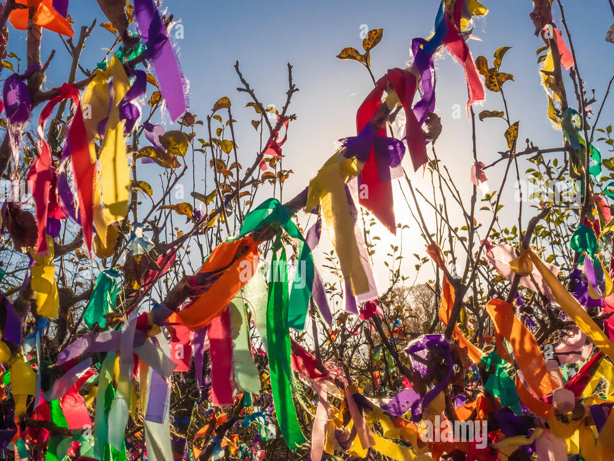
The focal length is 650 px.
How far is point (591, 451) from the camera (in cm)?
76.2
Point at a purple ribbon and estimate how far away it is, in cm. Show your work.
Position in the image: (422, 367)
Edges: (421, 418), (432, 333)
Apparent span = sqrt((432 - 421)**2 + (418 - 333)**2) = 86 px
Real span ~ 10.7 cm
Distance = focal length * real span / apparent span = 650 * 10.7 / 86 = 80.9 cm
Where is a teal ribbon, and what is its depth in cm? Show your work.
Position in the image: (280, 354)
Edges: (274, 250), (291, 450)
Apparent span = sqrt((291 - 274)**2 + (450 - 250)**2) = 201 px
Real span ~ 22.6 cm
Distance = focal length * real span / apparent span = 650 * 22.6 / 201 = 73.1 cm
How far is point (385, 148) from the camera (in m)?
0.681
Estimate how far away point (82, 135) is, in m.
0.684
